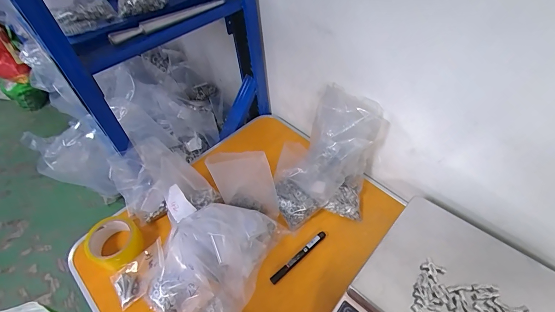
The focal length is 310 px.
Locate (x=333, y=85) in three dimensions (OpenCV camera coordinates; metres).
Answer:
(0.115, -0.144, 0.634)

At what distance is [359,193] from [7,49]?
2077 millimetres

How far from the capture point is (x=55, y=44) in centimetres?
48.2

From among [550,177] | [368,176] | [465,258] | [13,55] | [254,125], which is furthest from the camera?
[13,55]

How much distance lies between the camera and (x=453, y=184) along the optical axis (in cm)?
57.5

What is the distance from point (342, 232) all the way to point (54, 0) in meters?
0.683

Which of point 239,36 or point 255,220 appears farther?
point 239,36

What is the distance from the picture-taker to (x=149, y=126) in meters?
0.789

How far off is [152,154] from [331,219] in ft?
1.317

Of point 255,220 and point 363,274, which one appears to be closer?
point 363,274

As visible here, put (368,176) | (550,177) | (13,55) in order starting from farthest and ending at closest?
(13,55) > (368,176) > (550,177)

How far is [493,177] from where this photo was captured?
50.0cm

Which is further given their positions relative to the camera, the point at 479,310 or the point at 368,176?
the point at 368,176

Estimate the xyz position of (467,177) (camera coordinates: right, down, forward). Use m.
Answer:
(0.331, 0.038, 0.542)

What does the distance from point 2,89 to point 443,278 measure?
96.53 inches

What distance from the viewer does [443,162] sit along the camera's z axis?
56.0cm

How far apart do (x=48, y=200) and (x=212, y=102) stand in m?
1.177

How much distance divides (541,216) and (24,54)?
133.9 centimetres

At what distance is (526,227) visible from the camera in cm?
50.0

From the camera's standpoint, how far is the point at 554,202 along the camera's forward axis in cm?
44.4

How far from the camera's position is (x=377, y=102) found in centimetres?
58.6

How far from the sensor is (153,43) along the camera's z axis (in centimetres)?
55.6

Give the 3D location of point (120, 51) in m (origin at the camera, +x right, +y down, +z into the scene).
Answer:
(-0.266, -0.178, 0.528)
